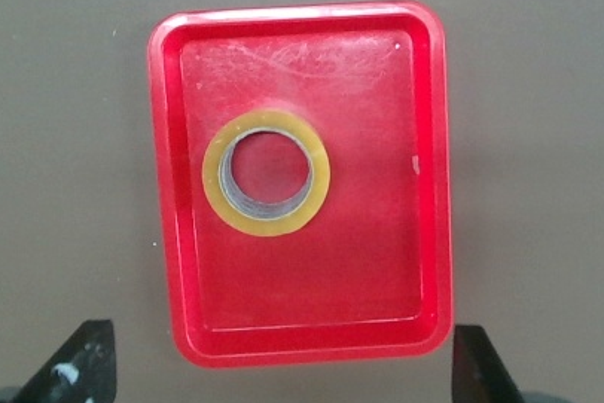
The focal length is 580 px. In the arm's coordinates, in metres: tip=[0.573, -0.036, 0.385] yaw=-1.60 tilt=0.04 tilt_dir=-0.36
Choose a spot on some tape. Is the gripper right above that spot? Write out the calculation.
Tape: at (253, 216)
Going straight down, the gripper lands at: (307, 165)
Offset right in the image: about -0.048 m
Offset up in the image: about -0.044 m
Image right, in the arm's axes = (cos(yaw), sin(yaw)) = (cos(-1.60), sin(-1.60)) = (-0.029, -1.000)
Image up, in the arm's axes = (-sin(yaw), cos(yaw)) = (1.000, -0.029)
Move = offset right * image right + offset up * image up = -0.048 * (-0.029, -1.000) + (-0.044) * (1.000, -0.029) = (-0.043, 0.049) m
Goal = tip + move = (0.573, -0.036) + (-0.043, 0.049) = (0.530, 0.013) m
Length of the move = sqrt((-0.043)^2 + 0.049^2) = 0.065 m
Lined up (within 0.02 m)? 0.065 >= 0.02, so no
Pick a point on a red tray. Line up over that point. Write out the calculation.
Red tray: at (351, 286)
Going straight down, the gripper lands at: (307, 165)
Offset right in the image: about 0.041 m
Offset up in the image: about -0.129 m
Image right, in the arm's axes = (cos(yaw), sin(yaw)) = (cos(-1.60), sin(-1.60)) = (-0.029, -1.000)
Image up, in the arm's axes = (-sin(yaw), cos(yaw)) = (1.000, -0.029)
Move = offset right * image right + offset up * image up = 0.041 * (-0.029, -1.000) + (-0.129) * (1.000, -0.029) = (-0.130, -0.037) m
Goal = tip + move = (0.573, -0.036) + (-0.130, -0.037) = (0.443, -0.073) m
Length of the move = sqrt((-0.130)^2 + (-0.037)^2) = 0.135 m
Already lined up (within 0.02 m)? 0.135 >= 0.02, so no
